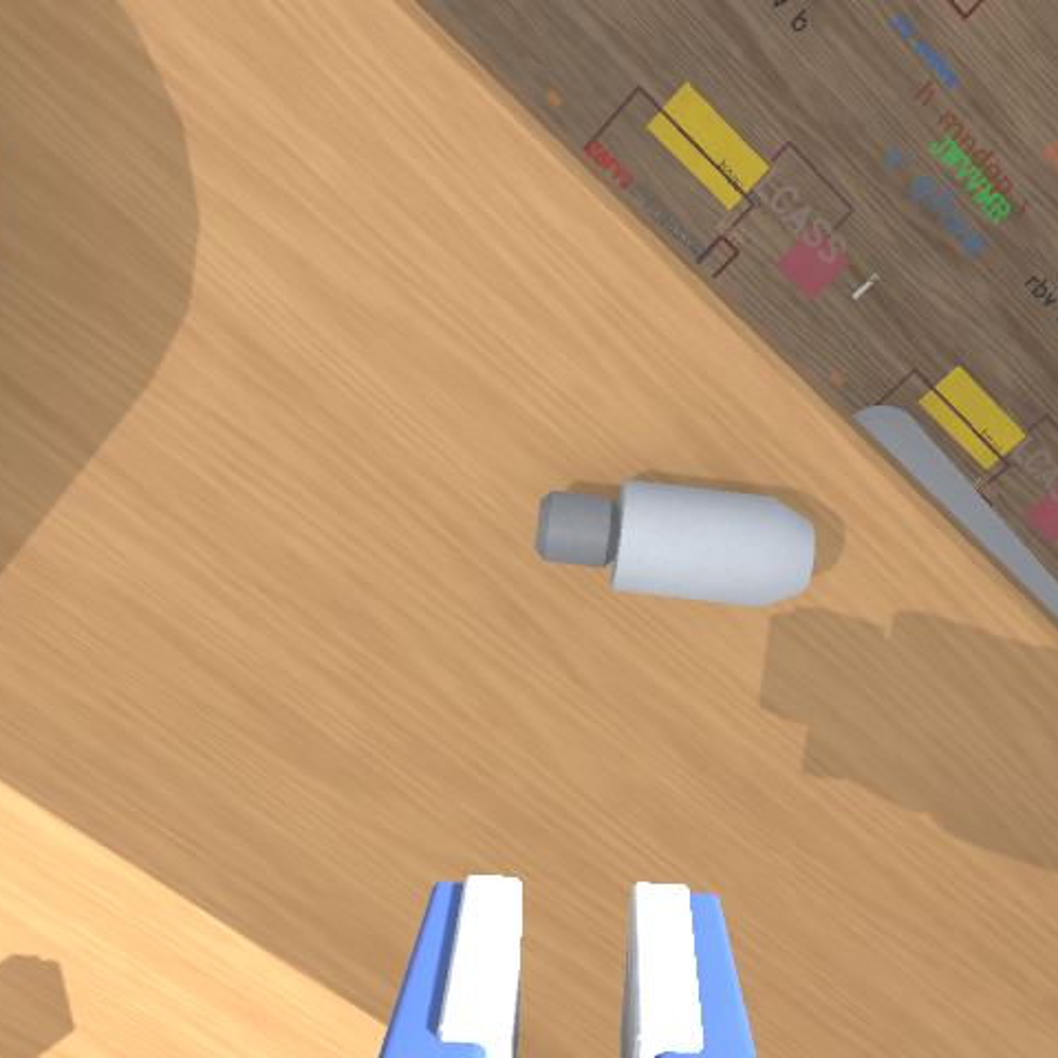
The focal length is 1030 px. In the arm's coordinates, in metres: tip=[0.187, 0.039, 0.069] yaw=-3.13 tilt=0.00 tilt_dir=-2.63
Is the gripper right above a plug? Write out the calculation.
Plug: pixel (682, 541)
Going straight down, the gripper lands at: (586, 585)
Error right in the picture ≈ 0.015 m
Error up in the picture ≈ 0.018 m
Picture right, in the arm's axes = (cos(yaw), sin(yaw)) = (cos(-3.13), sin(-3.13)) = (-1.000, -0.012)
Picture up, in the arm's axes = (-sin(yaw), cos(yaw)) = (0.012, -1.000)
Move = error right · picture right + error up · picture up = 0.015 · (-1.000, -0.012) + 0.018 · (0.012, -1.000) = (-0.015, -0.018) m
New position = tip + move = (0.187, 0.039) + (-0.015, -0.018) = (0.172, 0.021) m
Distance to move = √((-0.015)² + (-0.018)²) = 0.023 m
Lined up (within 0.02 m)? 0.023 ≥ 0.02, so no
